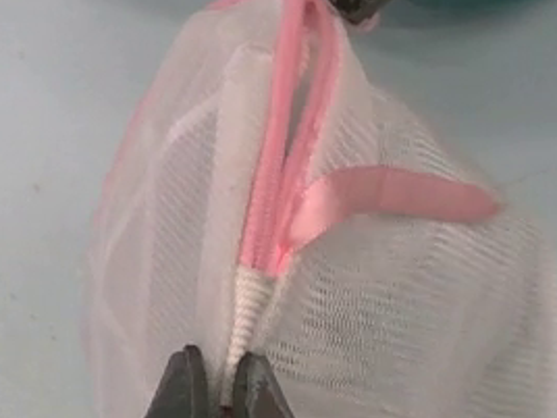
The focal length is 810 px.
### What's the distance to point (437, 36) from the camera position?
340 millimetres.

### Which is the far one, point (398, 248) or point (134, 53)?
Point (134, 53).

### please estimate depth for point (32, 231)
385 millimetres.

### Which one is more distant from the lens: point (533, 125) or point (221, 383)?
Point (533, 125).

